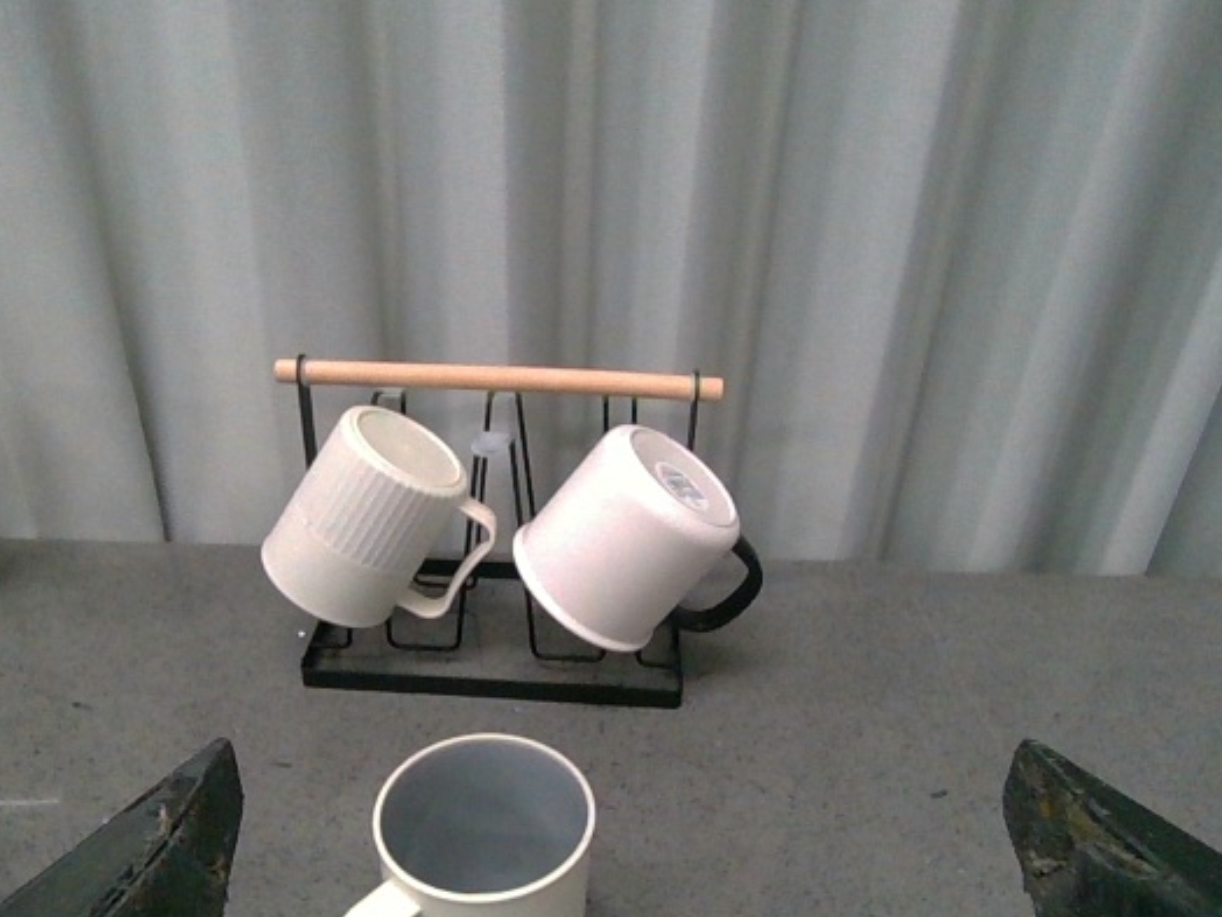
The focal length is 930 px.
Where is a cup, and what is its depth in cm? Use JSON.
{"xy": [483, 822], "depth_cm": 40.7}
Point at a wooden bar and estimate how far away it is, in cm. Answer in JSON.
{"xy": [364, 374], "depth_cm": 52.1}
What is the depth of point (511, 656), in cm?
57.7
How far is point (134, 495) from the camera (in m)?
0.681
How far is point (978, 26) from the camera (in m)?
0.531
